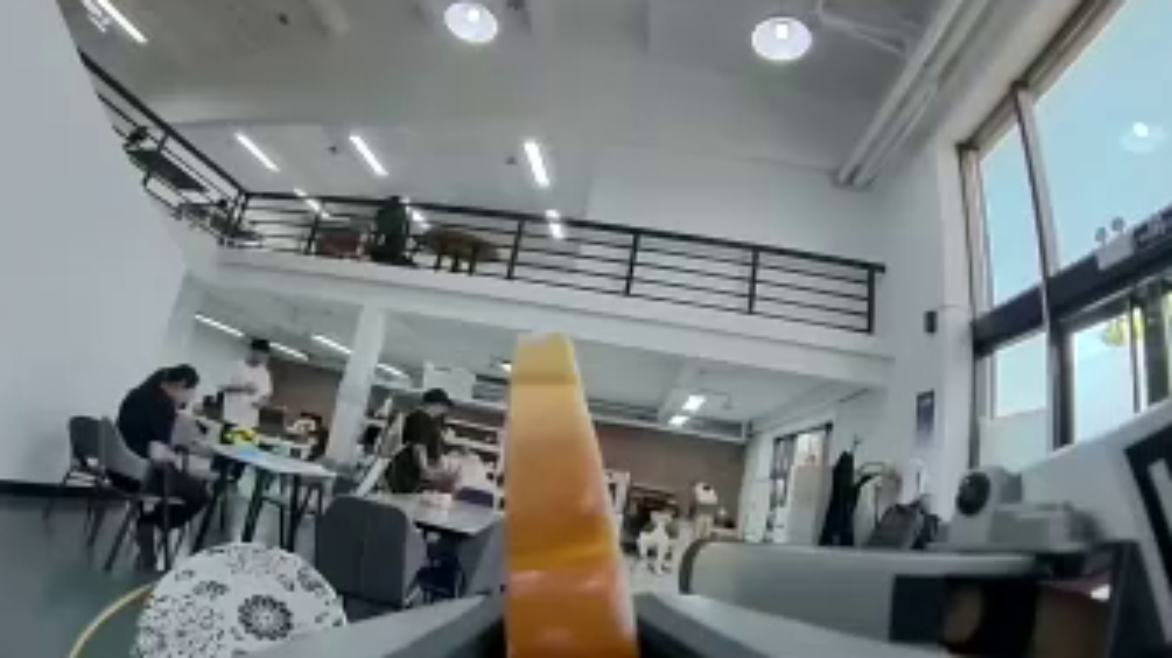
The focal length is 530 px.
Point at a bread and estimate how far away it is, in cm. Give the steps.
Position in the image: (568, 624)
Edges: (503, 610), (633, 604)
Span in the image = sqrt((633 - 503)^2 + (610 - 604)^2) = 130 px
Physical span: about 2.2 cm
Distance = focal length * physical span / span in the image = 530 * 2.2 / 130 = 9.0 cm
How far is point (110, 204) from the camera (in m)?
2.976
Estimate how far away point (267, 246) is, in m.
5.874
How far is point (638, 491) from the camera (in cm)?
688.0
